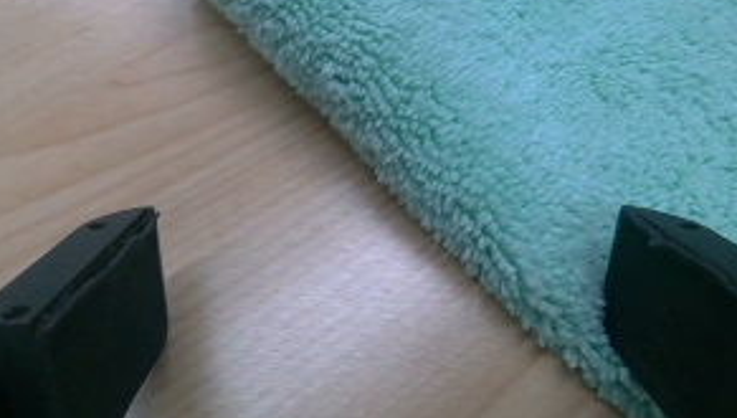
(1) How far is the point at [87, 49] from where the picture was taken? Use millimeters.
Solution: It's 151 mm away.
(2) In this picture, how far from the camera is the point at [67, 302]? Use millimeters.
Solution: 70 mm or so.
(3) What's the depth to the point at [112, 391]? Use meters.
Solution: Close to 0.079 m.
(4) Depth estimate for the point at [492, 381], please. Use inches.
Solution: 4.7 in, roughly.
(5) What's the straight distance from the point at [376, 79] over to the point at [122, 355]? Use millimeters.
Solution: The distance is about 74 mm.
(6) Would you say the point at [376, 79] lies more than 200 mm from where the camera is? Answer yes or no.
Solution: no
